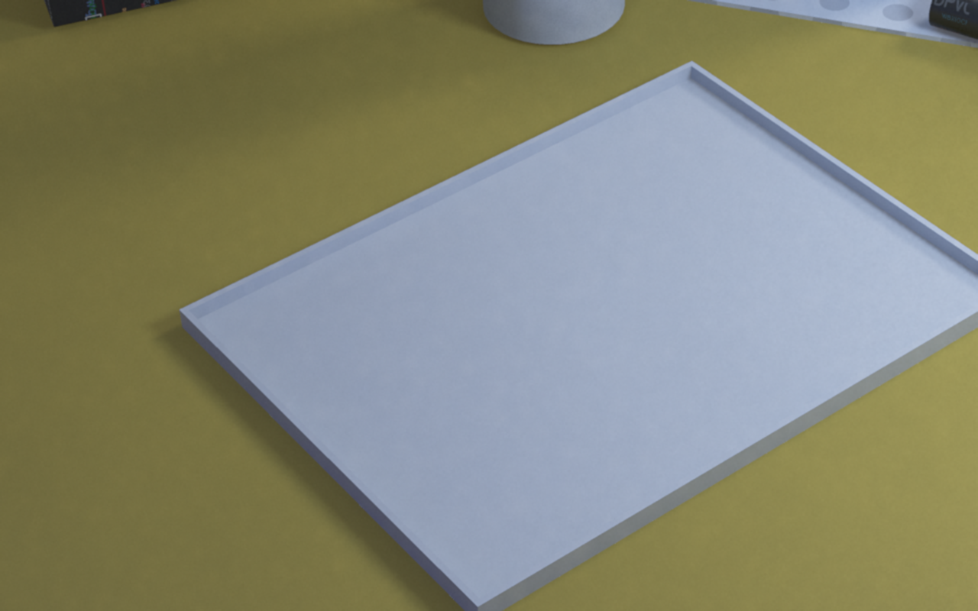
Camera-to-surface at (425, 72) range? It's roughly 1167 mm from the lens.
Next, the distance between the surface at (425, 72) and the surface at (477, 551). My estimate is 341 mm.
How far are the surface at (956, 25) and the surface at (309, 314) from each other? I get 381 mm.
The surface at (745, 389) is less than 610 mm from camera, true? True or false? false
Answer this for the image: the surface at (477, 551) closer to the camera than the surface at (538, 145)? True or false? true
please estimate depth for the surface at (872, 317) Looks like 1006 mm.
Quick check: how far is the surface at (538, 145) from the surface at (745, 389)? roughly 194 mm
Say the depth of the surface at (309, 314). That's 1021 mm.
